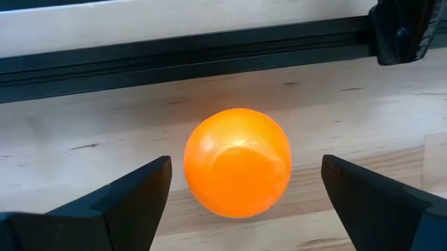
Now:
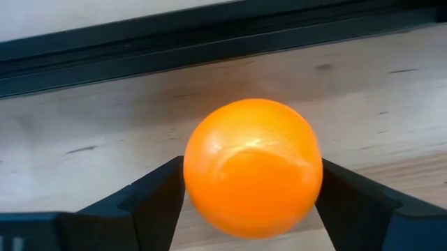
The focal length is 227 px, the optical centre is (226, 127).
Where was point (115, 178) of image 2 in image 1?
[113, 172]
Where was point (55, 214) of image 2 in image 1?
on the gripper
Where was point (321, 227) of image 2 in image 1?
[288, 216]
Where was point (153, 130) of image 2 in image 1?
[148, 131]
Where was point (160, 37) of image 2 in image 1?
[158, 56]
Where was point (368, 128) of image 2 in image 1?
[325, 134]
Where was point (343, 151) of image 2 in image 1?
[305, 152]
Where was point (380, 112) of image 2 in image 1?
[335, 121]
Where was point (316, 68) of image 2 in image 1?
[284, 84]
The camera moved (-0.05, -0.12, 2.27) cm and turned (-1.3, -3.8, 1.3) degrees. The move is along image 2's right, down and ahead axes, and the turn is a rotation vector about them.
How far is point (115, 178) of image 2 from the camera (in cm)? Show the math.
Same point in image 1: (113, 172)
Lens distortion: small
Without the rotation = (113, 172) rotated by (1.3, 3.8, -1.3) degrees = (133, 168)
Parallax in x = 133 - 115 = 18 px
Pixels from centre = 133 - 226 = -93 px
Depth = (focal length · move right - pixels from centre · move ahead) / parallax = (227 · (-0.05) - (-93) · 2.27) / 18 = (-11.35 - (-211.11)) / 18 = 199.76 / 18 = 11.1 cm
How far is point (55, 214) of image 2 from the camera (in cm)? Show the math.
Same point in image 1: it moves with the camera, so can't triangulate
Estimated depth ≈ 3.6 cm
